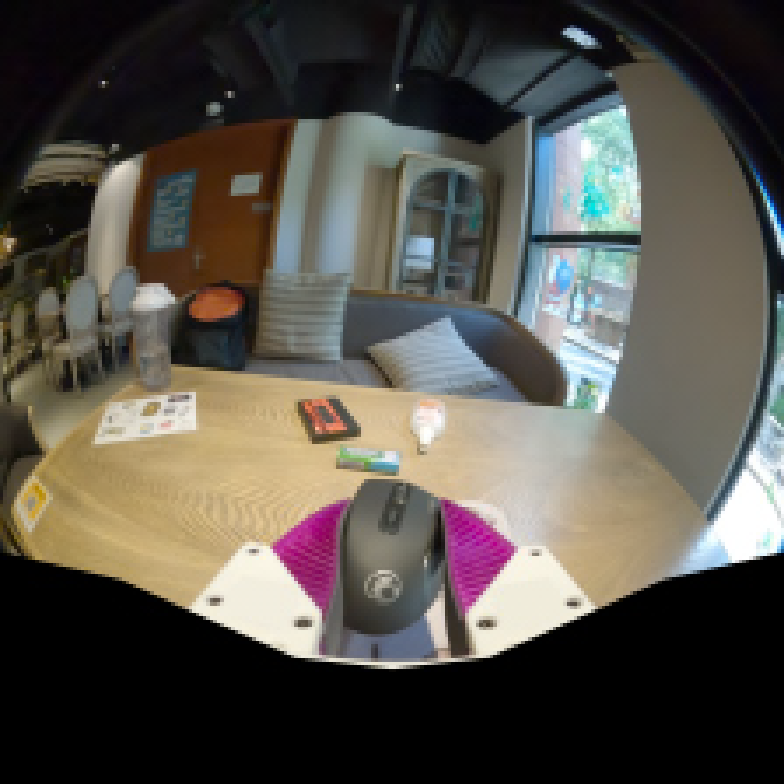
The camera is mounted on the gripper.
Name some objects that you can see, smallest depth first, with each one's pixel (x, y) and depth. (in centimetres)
- clear plastic bottle: [148, 309], 43.1 cm
- white sticker sheet: [162, 414], 43.9 cm
- black and red box: [323, 421], 48.0 cm
- clear plastic bottle: [428, 414], 53.3 cm
- black backpack: [201, 344], 113.4 cm
- striped pillow: [432, 358], 131.2 cm
- gray sofa: [526, 372], 132.6 cm
- striped pillow: [299, 313], 135.7 cm
- wooden display cabinet: [442, 208], 213.9 cm

